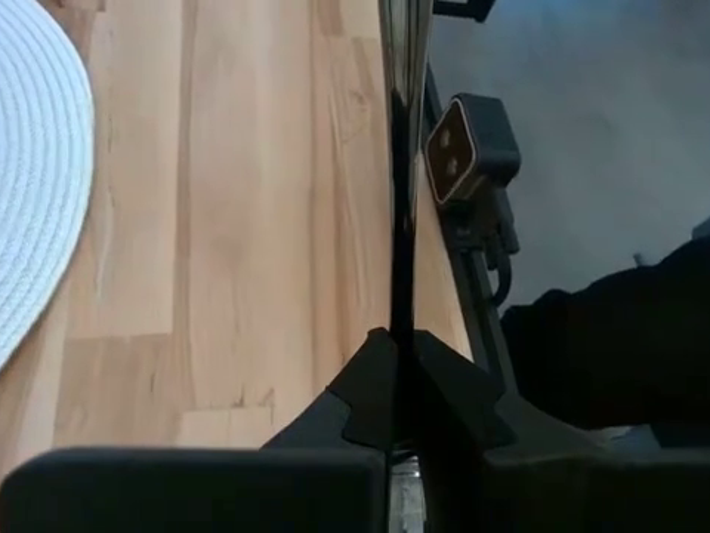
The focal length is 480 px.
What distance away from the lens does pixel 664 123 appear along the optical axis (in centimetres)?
146.5

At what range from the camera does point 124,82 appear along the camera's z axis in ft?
0.894

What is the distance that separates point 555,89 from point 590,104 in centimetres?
11.8

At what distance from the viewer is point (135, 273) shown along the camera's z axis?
22.3 cm

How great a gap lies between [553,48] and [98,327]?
5.528ft

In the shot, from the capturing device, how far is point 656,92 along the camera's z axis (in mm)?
1529

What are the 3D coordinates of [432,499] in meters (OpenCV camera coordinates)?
(0.013, 0.040, 0.081)

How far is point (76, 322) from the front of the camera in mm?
208

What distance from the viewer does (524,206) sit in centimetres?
120.6

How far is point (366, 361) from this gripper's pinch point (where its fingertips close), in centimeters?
2.4

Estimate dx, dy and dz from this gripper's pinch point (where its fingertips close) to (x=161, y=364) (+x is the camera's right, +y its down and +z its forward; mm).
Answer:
(-94, 23, 97)

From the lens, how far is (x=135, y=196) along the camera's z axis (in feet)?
0.791

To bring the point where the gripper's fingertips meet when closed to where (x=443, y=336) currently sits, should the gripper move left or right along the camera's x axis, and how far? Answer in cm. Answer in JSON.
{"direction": "right", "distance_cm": 3.3}

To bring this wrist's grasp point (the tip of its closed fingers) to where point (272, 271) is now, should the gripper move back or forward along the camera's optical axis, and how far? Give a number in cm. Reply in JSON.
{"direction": "forward", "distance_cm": 12.8}

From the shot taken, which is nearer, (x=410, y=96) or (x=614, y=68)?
(x=410, y=96)

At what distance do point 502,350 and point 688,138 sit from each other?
159.9 cm

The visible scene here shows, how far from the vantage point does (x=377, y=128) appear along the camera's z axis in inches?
11.61

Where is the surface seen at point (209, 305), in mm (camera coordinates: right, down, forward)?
(-68, 18, 223)

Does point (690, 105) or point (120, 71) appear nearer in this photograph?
point (120, 71)

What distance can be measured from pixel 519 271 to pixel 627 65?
0.961 m

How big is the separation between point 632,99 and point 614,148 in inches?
9.93

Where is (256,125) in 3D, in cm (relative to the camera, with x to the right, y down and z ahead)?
(-5.7, -8.2, 27.7)

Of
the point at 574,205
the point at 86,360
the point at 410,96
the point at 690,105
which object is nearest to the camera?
the point at 410,96

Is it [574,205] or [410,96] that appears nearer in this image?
[410,96]

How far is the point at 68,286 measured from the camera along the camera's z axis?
0.214 m

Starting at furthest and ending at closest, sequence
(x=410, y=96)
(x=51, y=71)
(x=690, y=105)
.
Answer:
(x=690, y=105), (x=51, y=71), (x=410, y=96)

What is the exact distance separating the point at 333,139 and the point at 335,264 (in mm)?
83
